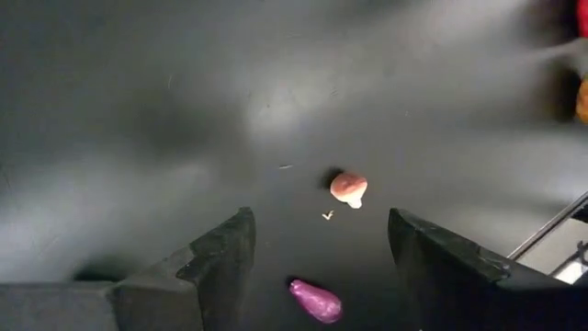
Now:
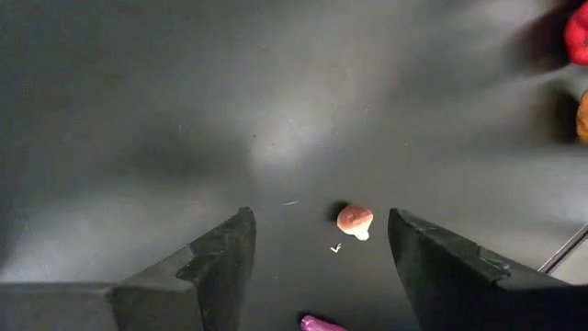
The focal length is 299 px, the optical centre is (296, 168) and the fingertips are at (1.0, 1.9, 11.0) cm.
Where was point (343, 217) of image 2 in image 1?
[337, 184]
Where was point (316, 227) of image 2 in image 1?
[309, 194]
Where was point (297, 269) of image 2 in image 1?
[288, 235]
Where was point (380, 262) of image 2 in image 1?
[371, 230]
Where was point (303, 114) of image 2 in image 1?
[302, 77]
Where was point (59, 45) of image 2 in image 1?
out of view
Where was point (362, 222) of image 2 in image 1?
[356, 189]
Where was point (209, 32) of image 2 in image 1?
out of view
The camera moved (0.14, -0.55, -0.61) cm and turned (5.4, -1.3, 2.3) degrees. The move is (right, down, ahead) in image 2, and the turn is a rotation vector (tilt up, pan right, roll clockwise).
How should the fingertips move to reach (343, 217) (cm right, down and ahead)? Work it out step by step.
Same point in image 1: (337, 184)
Lens distortion: small
With the camera's turn undone = (337, 184) rotated by (-5.4, 1.3, -2.3) degrees = (346, 211)
Parallax in y = 211 - 217 = -6 px, too small to triangulate
Estimated depth: about 25.3 cm
Right of the camera = (x - centre x) * depth / focal length = (343 - 296) * 25.3 / 299 = 4.0 cm
Down from the camera = (y - centre y) * depth / focal length = (217 - 168) * 25.3 / 299 = 4.1 cm
From the fingertips = (right, down, depth) - fingertips = (4.0, 4.1, 25.3) - (1.0, 1.9, 11.0) = (3.0, 2.2, 14.3) cm
Between the fingers? no
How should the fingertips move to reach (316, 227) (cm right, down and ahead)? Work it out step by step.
Same point in image 1: (309, 194)
Lens distortion: small
With the camera's turn undone = (309, 194) rotated by (-5.4, 1.3, -2.3) degrees = (318, 222)
Parallax in y = 222 - 227 = -5 px, too small to triangulate
Estimated depth: about 25.9 cm
Right of the camera = (x - centre x) * depth / focal length = (316 - 296) * 25.9 / 299 = 1.7 cm
Down from the camera = (y - centre y) * depth / focal length = (227 - 168) * 25.9 / 299 = 5.1 cm
From the fingertips = (right, down, depth) - fingertips = (1.7, 5.1, 25.9) - (1.0, 1.9, 11.0) = (0.7, 3.2, 14.9) cm
Between the fingers? no
